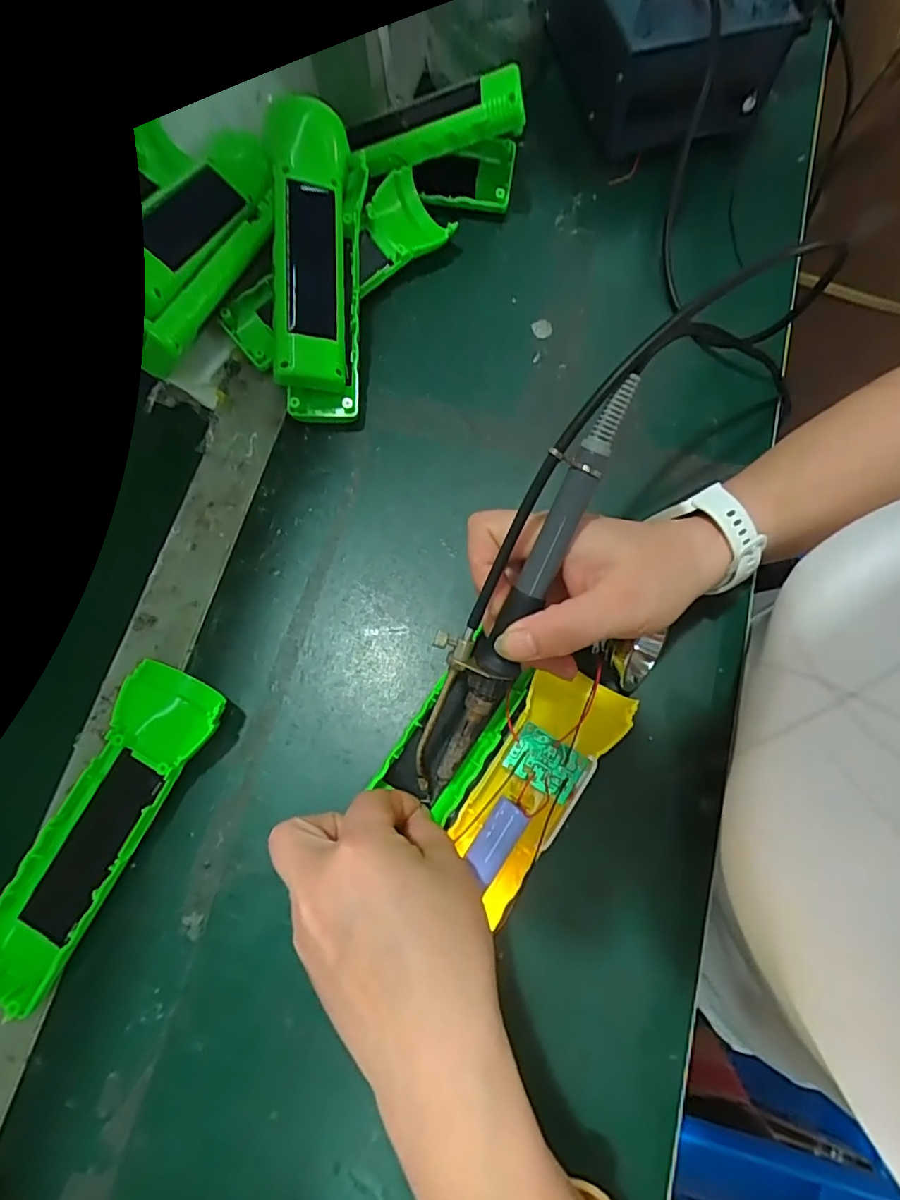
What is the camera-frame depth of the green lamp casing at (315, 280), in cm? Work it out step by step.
Opposite edges: (313, 97), (325, 422)
Real size parallel to the image plane ≈ 19.9 cm
Apparent size = √((325 − 313)² + (422 − 97)²) = 325 px
Focal length ≈ 560 px
Depth = focal length × real size / apparent size = 560 × 19.9 / 325 = 34.3 cm
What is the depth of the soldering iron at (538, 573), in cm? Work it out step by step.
Opposite edges: (638, 380), (415, 779)
Real size parallel to the image plane ≈ 20.7 cm
Apparent size = √((638 − 415)² + (779 − 380)²) = 457 px
Depth = focal length × real size / apparent size = 560 × 20.7 / 457 = 25.4 cm
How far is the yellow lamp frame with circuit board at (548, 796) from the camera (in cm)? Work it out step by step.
Opposite edges: (637, 701), (489, 925)
Real size parallel to the image plane ≈ 13.4 cm
Apparent size = √((637 − 489)² + (925 − 701)²) = 268 px
Depth = focal length × real size / apparent size = 560 × 13.4 / 268 = 28.0 cm
